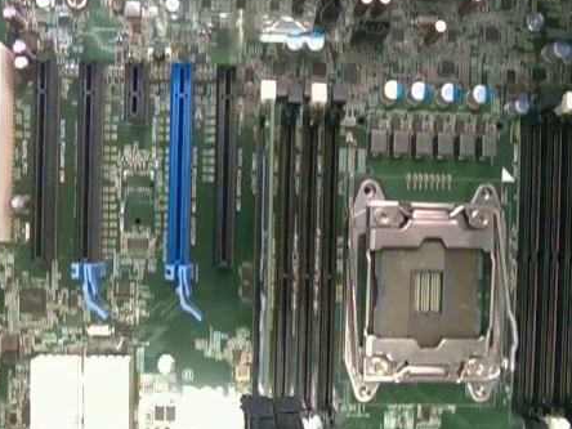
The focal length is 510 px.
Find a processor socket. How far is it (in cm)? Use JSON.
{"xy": [428, 312], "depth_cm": 23.8}
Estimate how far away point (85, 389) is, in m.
0.23
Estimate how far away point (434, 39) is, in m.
0.23
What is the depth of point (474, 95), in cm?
23.2
